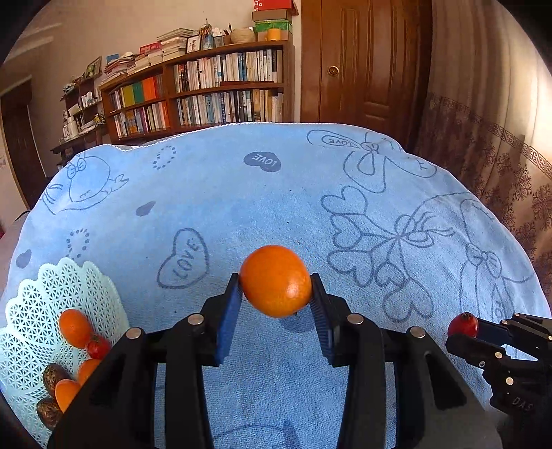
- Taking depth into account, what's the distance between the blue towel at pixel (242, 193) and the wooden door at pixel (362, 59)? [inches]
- 52 in
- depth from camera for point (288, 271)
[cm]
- Depth: 11 cm.
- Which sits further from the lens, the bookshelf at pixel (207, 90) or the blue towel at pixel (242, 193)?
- The more distant is the bookshelf.
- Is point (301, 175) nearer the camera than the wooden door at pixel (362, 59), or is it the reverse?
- The closer one is point (301, 175).
